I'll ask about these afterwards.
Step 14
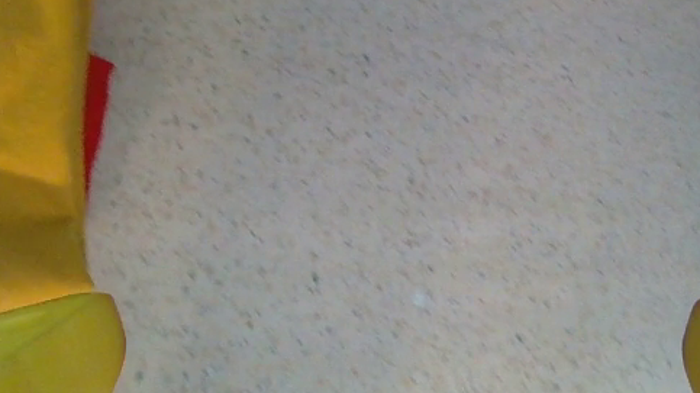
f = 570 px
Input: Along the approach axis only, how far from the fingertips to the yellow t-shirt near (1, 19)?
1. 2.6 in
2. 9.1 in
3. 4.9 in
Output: 3
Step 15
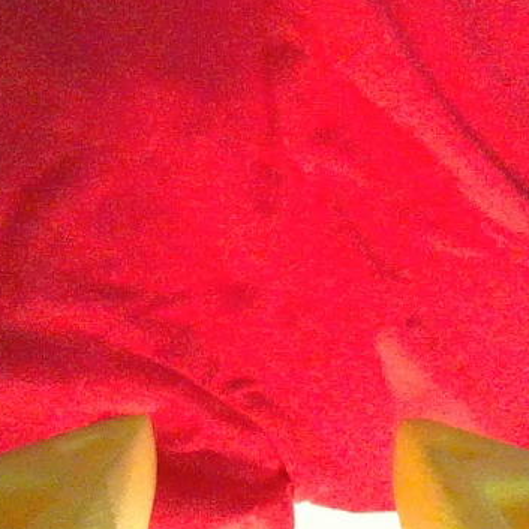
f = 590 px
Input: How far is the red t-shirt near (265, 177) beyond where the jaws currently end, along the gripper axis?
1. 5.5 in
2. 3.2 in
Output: 2
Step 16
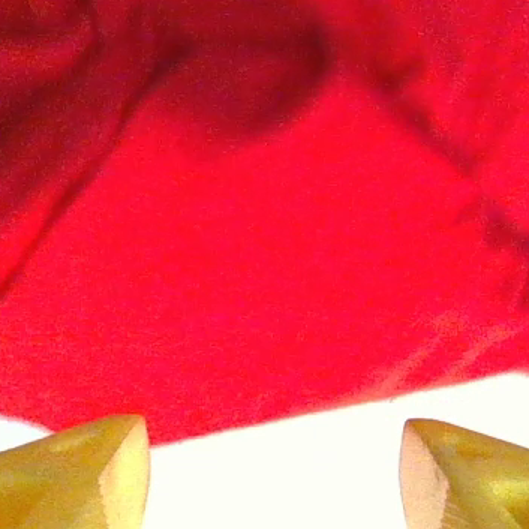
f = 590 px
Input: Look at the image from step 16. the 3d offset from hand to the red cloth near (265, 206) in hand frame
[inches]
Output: 0.1 in to the left, 0.3 in up and 3.1 in forward
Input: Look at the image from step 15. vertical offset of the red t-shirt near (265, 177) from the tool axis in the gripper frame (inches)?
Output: 0.6 in up
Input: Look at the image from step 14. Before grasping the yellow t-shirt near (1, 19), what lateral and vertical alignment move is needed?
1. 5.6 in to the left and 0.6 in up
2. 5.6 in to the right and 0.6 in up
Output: 1
